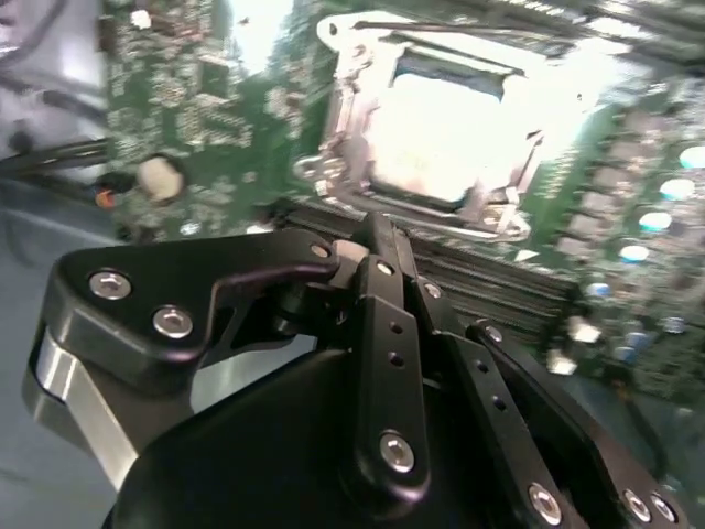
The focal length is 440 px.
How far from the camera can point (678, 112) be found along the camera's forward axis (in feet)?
0.513

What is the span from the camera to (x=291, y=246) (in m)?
0.107

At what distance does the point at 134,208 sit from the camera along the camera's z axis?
220mm

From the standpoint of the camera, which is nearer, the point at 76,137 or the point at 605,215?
the point at 605,215

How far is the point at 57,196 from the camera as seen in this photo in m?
0.243

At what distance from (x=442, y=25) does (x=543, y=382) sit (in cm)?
12.5

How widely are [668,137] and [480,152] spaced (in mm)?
68

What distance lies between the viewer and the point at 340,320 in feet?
0.354

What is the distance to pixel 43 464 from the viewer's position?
0.123 m

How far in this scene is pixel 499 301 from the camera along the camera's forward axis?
0.673 ft

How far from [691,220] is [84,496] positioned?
0.232 meters

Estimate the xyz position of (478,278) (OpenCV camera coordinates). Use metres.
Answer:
(0.059, 0.007, 0.202)

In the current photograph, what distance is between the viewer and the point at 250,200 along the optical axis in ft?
0.674

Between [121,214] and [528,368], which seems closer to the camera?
[528,368]

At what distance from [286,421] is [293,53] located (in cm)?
14.9

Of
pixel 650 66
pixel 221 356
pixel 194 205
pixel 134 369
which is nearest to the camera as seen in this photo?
pixel 134 369

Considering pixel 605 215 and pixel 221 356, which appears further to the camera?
pixel 605 215

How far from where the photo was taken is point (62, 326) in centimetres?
6.6

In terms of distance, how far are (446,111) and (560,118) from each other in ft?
0.140

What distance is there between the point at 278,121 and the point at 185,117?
0.141 feet

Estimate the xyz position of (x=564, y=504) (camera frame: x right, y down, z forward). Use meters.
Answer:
(0.033, 0.038, 0.067)

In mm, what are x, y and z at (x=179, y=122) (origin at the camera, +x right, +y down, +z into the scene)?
(-77, -62, 194)

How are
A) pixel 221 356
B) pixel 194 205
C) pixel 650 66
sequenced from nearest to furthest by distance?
pixel 221 356 → pixel 650 66 → pixel 194 205
